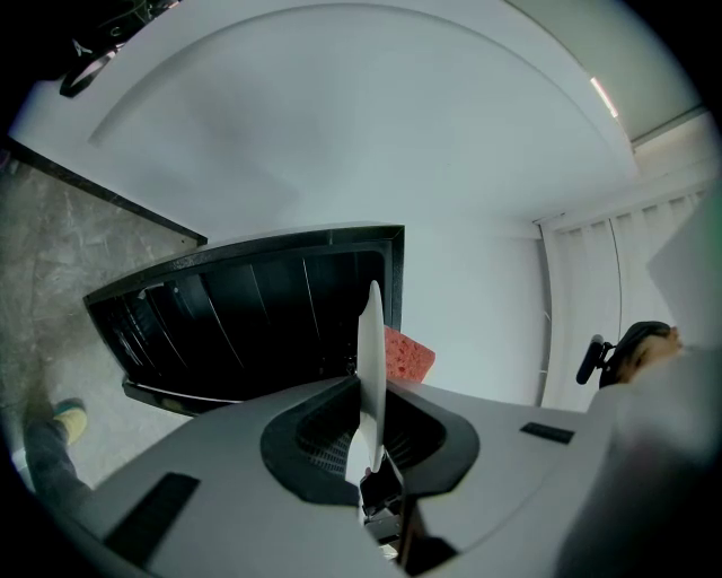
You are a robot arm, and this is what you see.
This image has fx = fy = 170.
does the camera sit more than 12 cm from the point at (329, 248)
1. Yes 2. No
1
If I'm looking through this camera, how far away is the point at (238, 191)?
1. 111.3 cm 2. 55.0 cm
2
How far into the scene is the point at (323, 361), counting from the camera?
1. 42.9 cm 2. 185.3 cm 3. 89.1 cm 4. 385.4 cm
1
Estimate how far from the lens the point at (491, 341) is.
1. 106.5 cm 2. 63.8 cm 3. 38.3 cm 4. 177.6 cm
1
